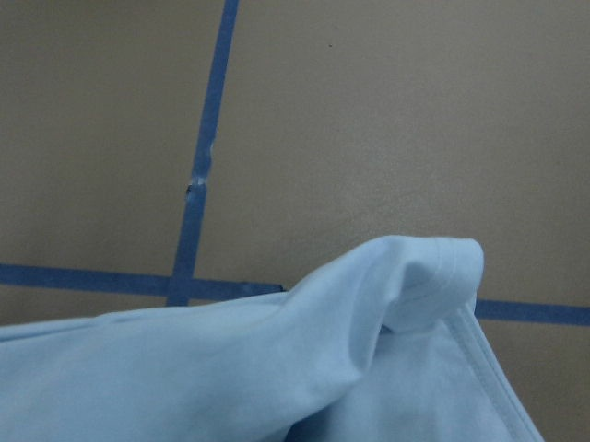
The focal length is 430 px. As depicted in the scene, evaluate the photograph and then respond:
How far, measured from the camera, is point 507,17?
34.2 centimetres

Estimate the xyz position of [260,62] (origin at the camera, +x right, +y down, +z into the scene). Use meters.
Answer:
(-0.024, -0.107, 0.288)

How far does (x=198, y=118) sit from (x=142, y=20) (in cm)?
10.1

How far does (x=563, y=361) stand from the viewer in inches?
8.01

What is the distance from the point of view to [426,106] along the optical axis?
28.2cm

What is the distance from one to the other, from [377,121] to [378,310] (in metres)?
0.13

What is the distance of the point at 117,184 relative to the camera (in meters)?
0.23

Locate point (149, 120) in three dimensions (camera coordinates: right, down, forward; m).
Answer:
(-0.087, -0.059, 0.253)

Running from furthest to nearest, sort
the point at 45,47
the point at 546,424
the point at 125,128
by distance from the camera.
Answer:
1. the point at 45,47
2. the point at 125,128
3. the point at 546,424

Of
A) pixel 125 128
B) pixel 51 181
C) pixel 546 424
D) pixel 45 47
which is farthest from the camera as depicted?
pixel 45 47

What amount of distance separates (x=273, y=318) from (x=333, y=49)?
0.20 m

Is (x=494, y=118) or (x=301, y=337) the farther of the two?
(x=494, y=118)

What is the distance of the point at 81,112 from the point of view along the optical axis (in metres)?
0.25

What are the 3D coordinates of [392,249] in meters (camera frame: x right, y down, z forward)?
(0.041, 0.013, 0.181)

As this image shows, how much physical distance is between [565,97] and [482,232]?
0.470ft

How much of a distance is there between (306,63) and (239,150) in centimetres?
8.9

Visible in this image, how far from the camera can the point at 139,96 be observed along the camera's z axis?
0.26 m

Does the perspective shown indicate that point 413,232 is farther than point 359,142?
No

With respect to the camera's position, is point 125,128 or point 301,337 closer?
point 301,337

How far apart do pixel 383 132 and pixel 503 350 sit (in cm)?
14.1

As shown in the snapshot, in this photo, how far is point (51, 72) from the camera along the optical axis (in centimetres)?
26.6

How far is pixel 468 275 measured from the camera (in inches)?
7.17

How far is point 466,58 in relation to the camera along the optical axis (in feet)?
1.02
